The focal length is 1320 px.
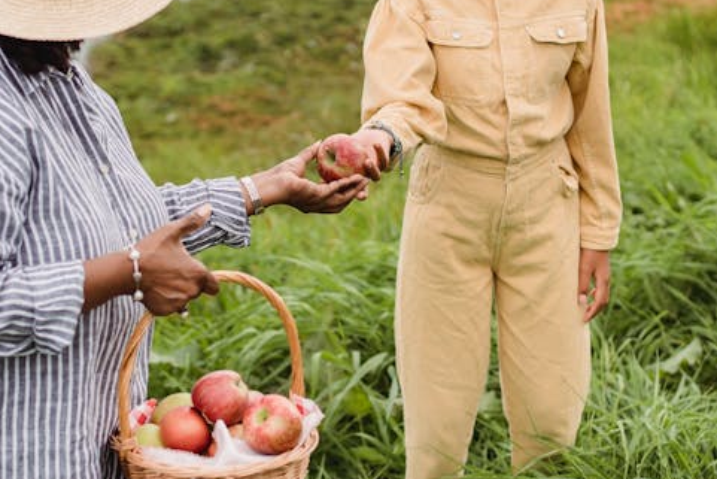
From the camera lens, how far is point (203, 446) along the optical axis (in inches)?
85.3

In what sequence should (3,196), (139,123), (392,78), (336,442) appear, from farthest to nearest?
(139,123), (336,442), (392,78), (3,196)

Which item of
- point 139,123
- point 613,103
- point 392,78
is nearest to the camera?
point 392,78

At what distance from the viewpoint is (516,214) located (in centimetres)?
276

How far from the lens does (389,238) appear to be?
15.2 ft

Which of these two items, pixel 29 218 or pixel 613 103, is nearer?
pixel 29 218

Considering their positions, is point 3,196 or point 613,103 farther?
point 613,103

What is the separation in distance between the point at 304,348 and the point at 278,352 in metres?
0.10

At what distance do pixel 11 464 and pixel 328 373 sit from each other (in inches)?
69.5

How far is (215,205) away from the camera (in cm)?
233

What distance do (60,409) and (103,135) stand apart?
17.4 inches

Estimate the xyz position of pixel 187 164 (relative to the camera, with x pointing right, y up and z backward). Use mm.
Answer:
(-849, 368, -6528)

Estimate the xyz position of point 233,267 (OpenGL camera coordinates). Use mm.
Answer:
(-441, -100, -4630)

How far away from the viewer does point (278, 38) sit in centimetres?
831

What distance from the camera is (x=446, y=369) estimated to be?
2907 mm

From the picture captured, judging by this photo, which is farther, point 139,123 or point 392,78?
point 139,123

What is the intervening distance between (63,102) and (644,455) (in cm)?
164

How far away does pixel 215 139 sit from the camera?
703 cm

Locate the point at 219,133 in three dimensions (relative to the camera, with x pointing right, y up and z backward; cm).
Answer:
(-75, 57, -714)

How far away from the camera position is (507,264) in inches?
112

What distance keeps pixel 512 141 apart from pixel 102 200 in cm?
96

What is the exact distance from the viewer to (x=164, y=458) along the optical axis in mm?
2064

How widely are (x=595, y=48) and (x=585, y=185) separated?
31 cm
